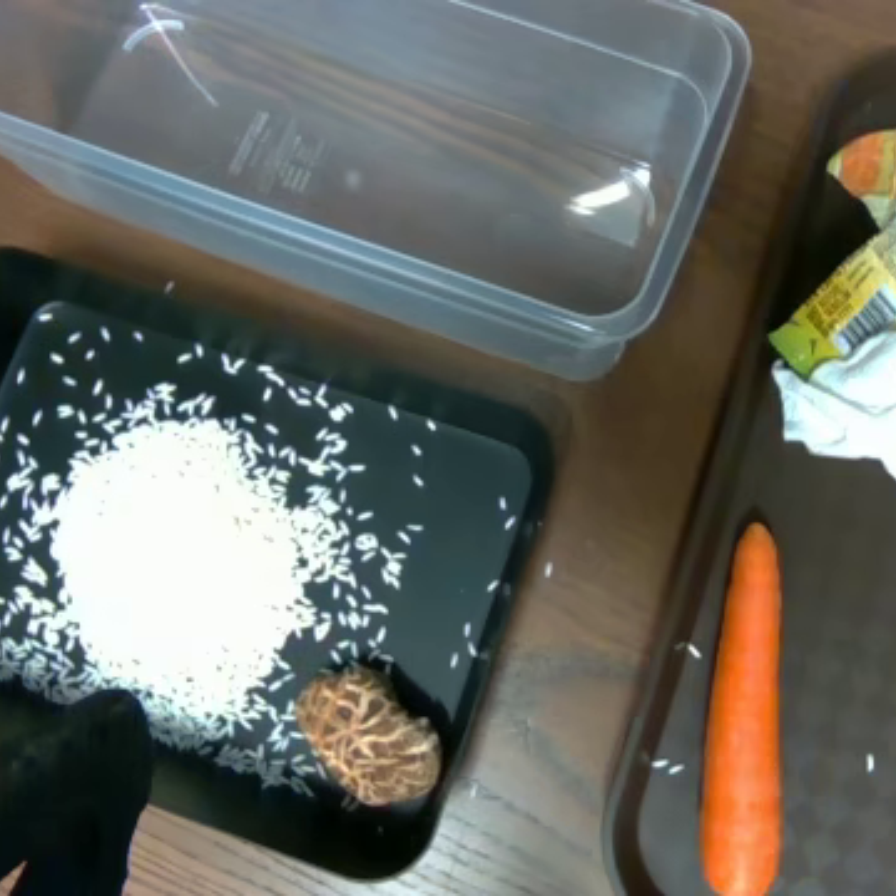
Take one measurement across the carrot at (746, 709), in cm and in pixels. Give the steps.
Actual size ≈ 2.6 cm
Opposite edges: (710, 709), (777, 709)
Apparent size = 777 - 710 = 67 px
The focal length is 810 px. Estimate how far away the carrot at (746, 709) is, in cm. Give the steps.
Depth = focal length * actual size / apparent size = 810 * 2.6 / 67 = 31.4 cm
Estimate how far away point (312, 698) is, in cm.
32.0
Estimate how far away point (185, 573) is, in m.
0.35
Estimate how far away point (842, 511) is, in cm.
34.6
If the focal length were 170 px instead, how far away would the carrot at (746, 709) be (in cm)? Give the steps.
Depth = focal length * actual size / apparent size = 170 * 2.6 / 67 = 6.6 cm
